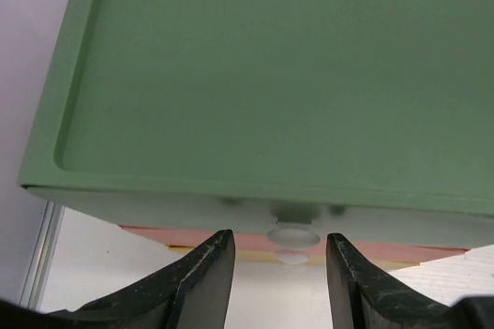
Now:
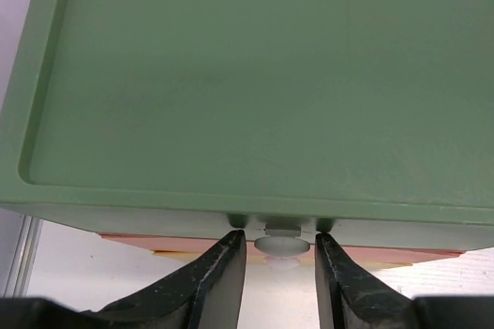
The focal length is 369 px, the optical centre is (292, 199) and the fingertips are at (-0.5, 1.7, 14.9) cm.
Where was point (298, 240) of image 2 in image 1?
[309, 232]
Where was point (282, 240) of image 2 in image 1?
[293, 231]
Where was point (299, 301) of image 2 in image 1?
[308, 299]
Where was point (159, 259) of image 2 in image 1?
[172, 254]
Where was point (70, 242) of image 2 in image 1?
[89, 236]
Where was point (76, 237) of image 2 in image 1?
[96, 230]
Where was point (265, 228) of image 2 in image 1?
[277, 221]
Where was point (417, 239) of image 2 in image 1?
[422, 233]
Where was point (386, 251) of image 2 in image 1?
[394, 248]
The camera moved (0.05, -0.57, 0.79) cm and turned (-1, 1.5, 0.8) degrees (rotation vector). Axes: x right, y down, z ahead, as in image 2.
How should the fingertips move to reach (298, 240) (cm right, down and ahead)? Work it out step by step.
Same point in image 1: (309, 232)
Lens distortion: small
Corrected for the turn = (309, 232) rotated by (1, -1.5, -0.8) degrees = (300, 225)
Disparity in y = 225 − 240 = -15 px
Pixels from centre = 225 − 199 = 26 px
Depth = (focal length × move down − pixels from centre × move ahead) / disparity = (369 × (-0.57) − 26 × 0.79) / (-15) = (-210.33 − 20.54) / (-15) = -230.87 / (-15) = 15.4 cm
Right of the camera = (x − centre x) × depth / focal length = (298 − 292) × 15.4 / 369 = 0.3 cm
Down from the camera = (y − centre y) × depth / focal length = (240 − 199) × 15.4 / 369 = 1.7 cm
From the fingertips = (right, down, depth) − fingertips = (0.3, 1.7, 15.4) − (-0.5, 1.7, 14.9) = (0.8, 0.0, 0.5) cm
Between the fingers? yes
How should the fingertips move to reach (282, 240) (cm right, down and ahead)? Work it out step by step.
Same point in image 1: (293, 231)
Lens distortion: small
Corrected for the turn = (293, 231) rotated by (1, -1.5, -0.8) degrees = (284, 225)
Disparity in y = 225 − 240 = -15 px
Pixels from centre = 225 − 199 = 26 px
Depth = (focal length × move down − pixels from centre × move ahead) / disparity = (369 × (-0.57) − 26 × 0.79) / (-15) = (-210.33 − 20.54) / (-15) = -230.87 / (-15) = 15.4 cm
Right of the camera = (x − centre x) × depth / focal length = (282 − 292) × 15.4 / 369 = -0.4 cm
Down from the camera = (y − centre y) × depth / focal length = (240 − 199) × 15.4 / 369 = 1.7 cm
From the fingertips = (right, down, depth) − fingertips = (-0.4, 1.7, 15.4) − (-0.5, 1.7, 14.9) = (0.1, 0.0, 0.5) cm
Between the fingers? yes
